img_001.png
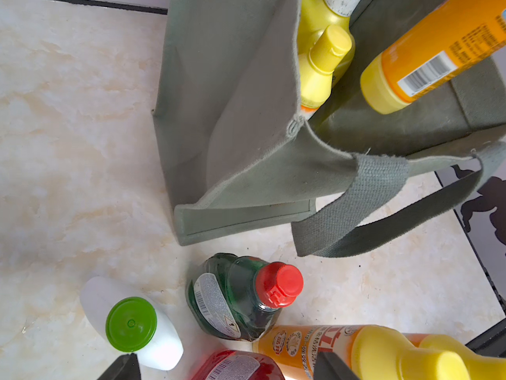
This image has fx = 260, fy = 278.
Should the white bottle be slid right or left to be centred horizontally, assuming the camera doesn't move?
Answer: right
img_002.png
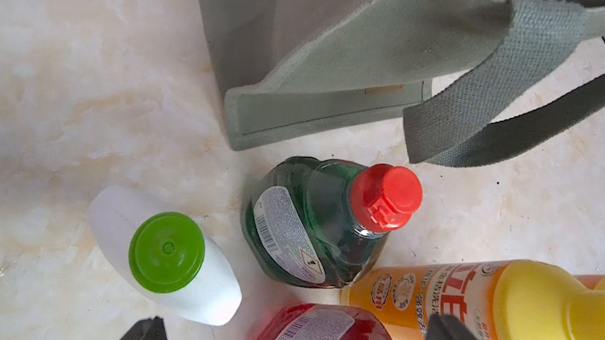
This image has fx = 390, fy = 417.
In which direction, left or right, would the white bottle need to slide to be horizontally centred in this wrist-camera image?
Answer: right
